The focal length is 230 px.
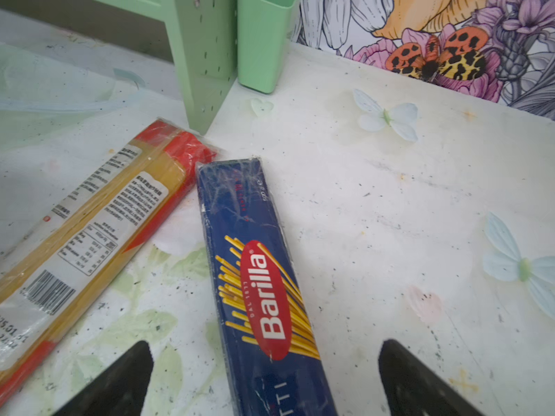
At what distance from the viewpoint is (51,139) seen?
258 mm

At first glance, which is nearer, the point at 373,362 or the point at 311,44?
the point at 373,362

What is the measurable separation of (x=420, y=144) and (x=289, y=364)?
330mm

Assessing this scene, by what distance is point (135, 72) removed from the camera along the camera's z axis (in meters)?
0.329

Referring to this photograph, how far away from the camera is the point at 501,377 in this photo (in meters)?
0.217

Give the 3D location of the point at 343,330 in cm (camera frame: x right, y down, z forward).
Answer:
(6.1, 10.6, 21.3)

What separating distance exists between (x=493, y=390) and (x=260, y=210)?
0.256 m

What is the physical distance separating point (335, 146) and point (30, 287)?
1.095ft

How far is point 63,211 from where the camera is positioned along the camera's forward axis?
0.191 metres

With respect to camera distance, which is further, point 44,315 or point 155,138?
point 155,138

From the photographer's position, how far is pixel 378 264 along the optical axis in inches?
9.83

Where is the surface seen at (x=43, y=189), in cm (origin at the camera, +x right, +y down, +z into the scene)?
(-24.3, -1.9, 22.9)

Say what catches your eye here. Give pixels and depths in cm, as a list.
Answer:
- flat-sided cardboard Barilla box [256, 288]: 17.6 cm

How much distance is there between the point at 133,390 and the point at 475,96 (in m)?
0.609

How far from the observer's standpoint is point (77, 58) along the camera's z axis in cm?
32.4

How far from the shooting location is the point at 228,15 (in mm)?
271

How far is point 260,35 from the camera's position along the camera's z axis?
27.6 cm

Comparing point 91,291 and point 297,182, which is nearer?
point 91,291
